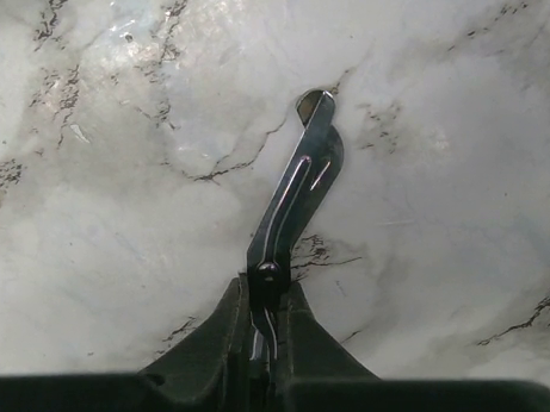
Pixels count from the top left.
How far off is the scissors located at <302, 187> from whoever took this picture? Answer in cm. approx. 13.7 centimeters
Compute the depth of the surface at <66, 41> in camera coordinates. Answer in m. approx. 0.131 meters
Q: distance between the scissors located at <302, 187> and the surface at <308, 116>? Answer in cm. approx. 2.0 centimeters
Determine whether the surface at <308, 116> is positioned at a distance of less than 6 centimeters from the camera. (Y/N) N
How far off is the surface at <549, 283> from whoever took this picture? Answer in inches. approx. 5.6 inches
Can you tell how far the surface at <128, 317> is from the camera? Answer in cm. approx. 15.8 centimeters
